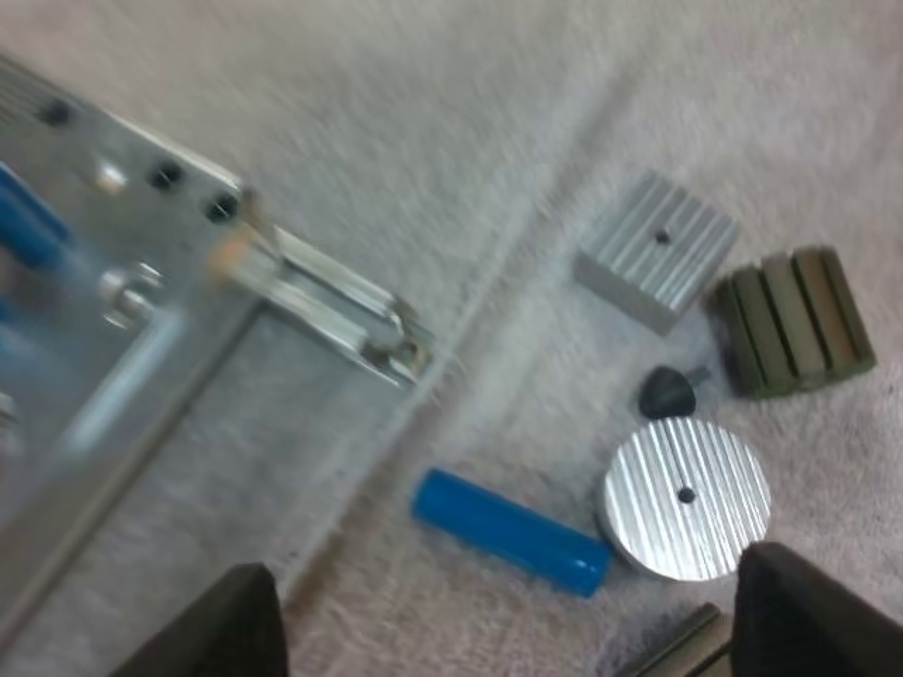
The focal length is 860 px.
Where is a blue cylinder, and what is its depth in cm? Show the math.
Pixel: (511, 532)
Edges: (416, 490), (604, 574)
Size in the image = √((604 - 416)² + (574 - 490)²) = 206 px
Physical size ≈ 6.3 cm
Distance = focal length × physical size / size in the image = 860 × 6.3 / 206 = 26.3 cm
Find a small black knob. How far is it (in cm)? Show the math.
Pixel: (669, 392)
Edges: (639, 392), (693, 392)
Size in the image = 693 - 639 = 54 px
Physical size ≈ 1.7 cm
Distance = focal length × physical size / size in the image = 860 × 1.7 / 54 = 27.1 cm
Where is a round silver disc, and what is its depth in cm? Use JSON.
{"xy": [686, 497], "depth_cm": 25.3}
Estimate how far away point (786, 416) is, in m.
0.284
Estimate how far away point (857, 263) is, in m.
0.301
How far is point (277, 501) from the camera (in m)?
0.282
